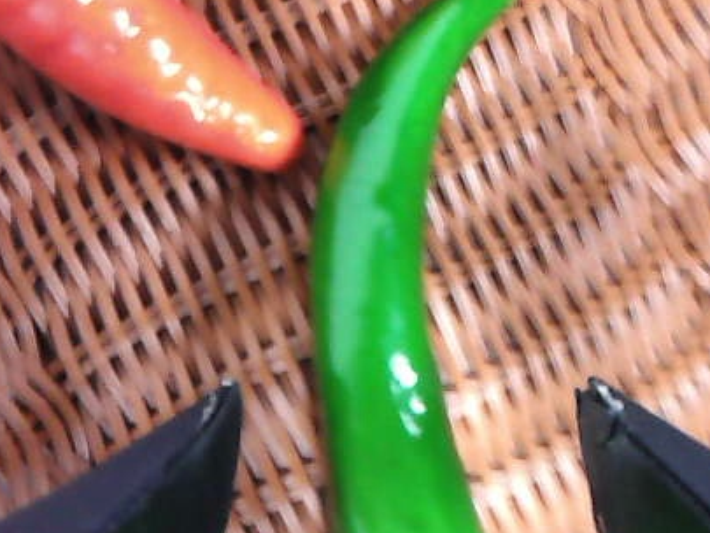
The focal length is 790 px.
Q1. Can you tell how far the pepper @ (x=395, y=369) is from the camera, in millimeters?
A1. Roughly 142mm.

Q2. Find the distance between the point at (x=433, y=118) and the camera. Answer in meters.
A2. Roughly 0.156m.

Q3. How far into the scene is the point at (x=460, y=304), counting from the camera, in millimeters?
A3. Roughly 170mm.

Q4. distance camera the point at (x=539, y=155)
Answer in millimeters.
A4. Roughly 173mm.

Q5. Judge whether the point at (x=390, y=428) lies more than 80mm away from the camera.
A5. Yes.

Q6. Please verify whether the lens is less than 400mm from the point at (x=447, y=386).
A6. Yes.

